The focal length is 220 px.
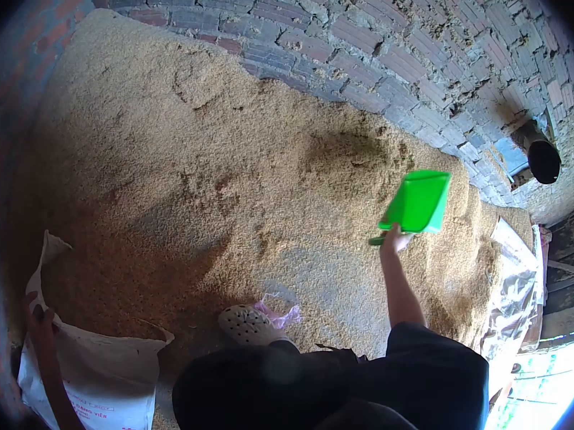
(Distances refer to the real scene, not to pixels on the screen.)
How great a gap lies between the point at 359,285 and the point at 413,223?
317 millimetres

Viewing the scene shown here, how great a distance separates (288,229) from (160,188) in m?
0.47

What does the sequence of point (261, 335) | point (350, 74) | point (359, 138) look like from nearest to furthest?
point (261, 335), point (350, 74), point (359, 138)

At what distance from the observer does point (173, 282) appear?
0.56 metres

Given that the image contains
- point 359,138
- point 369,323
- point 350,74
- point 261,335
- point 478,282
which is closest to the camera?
point 261,335

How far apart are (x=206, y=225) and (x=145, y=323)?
0.36 metres

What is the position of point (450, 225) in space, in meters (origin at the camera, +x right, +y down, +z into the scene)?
(0.872, 0.049, 0.939)

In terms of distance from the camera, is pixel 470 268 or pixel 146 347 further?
pixel 470 268

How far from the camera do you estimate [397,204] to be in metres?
0.77

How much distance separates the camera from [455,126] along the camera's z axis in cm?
68.8

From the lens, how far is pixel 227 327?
1.780 ft

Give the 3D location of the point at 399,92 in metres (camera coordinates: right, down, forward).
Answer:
(0.413, -0.452, 0.640)

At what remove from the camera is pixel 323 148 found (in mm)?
842

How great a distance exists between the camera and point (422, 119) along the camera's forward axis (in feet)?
2.41

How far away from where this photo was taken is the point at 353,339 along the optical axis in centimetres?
69.6

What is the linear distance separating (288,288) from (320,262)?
151 millimetres

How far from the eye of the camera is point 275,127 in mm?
753

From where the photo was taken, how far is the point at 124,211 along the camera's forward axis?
574 millimetres

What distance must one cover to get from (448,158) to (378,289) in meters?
0.72

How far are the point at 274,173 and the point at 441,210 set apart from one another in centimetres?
59.6

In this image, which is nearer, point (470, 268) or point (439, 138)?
point (439, 138)

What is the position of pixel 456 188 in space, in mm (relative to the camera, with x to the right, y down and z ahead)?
(840, -136, 849)

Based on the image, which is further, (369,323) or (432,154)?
(432,154)
